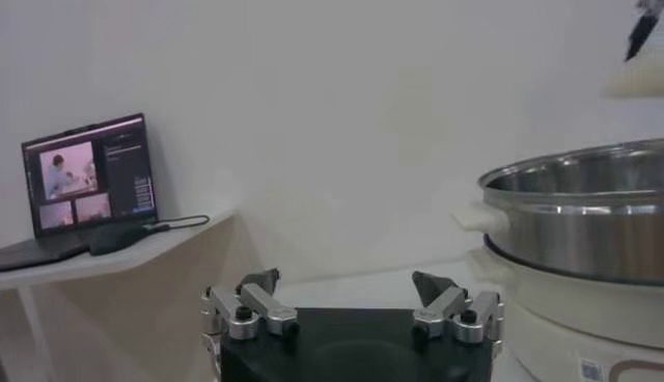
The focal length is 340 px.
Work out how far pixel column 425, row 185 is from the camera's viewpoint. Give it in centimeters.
73.2

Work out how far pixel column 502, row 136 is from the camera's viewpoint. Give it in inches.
27.4

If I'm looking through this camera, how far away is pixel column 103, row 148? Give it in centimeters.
82.7

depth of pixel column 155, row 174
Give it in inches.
33.0

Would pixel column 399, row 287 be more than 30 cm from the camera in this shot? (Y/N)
Y

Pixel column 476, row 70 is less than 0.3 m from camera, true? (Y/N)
N

